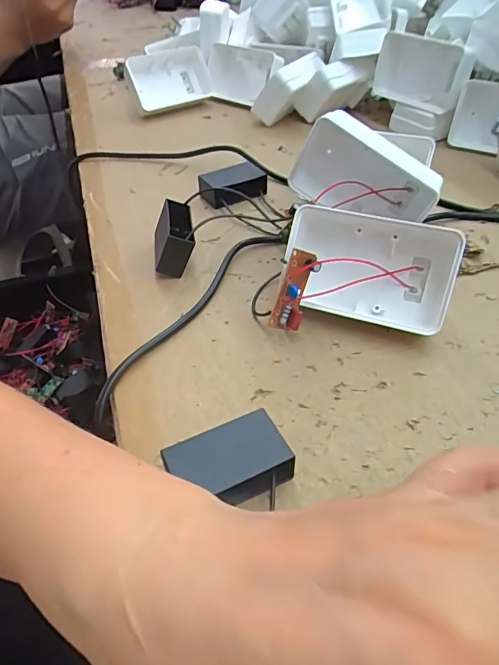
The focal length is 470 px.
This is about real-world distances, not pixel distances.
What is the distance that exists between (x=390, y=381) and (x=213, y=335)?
100mm

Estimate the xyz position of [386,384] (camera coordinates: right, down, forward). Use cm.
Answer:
(6.9, 2.6, 23.7)

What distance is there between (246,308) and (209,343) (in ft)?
0.118

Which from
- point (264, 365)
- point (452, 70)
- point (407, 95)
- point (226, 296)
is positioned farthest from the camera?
point (407, 95)

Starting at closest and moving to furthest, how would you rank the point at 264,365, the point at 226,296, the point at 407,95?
the point at 264,365
the point at 226,296
the point at 407,95

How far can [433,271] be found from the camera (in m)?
0.266

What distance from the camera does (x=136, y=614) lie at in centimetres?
10.6

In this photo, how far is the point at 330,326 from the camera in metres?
0.264

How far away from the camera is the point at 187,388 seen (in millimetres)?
241

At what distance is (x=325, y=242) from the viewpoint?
28.7 cm

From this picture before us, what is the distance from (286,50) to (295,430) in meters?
0.471

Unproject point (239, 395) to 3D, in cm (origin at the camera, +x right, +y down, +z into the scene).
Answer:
(-0.5, 3.2, 23.6)

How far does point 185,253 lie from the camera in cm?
29.4

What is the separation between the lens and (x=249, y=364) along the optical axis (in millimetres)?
250

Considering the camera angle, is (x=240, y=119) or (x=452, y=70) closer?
(x=452, y=70)

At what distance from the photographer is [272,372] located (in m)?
0.246

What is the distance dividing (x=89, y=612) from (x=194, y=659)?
1.31 inches

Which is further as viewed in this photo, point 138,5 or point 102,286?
point 138,5

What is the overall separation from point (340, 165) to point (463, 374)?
16.3cm

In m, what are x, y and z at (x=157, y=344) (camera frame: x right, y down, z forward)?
(-0.052, 0.007, 0.261)

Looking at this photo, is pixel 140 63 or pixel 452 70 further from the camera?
pixel 140 63

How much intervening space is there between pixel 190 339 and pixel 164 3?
1075 millimetres

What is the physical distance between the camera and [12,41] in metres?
0.676
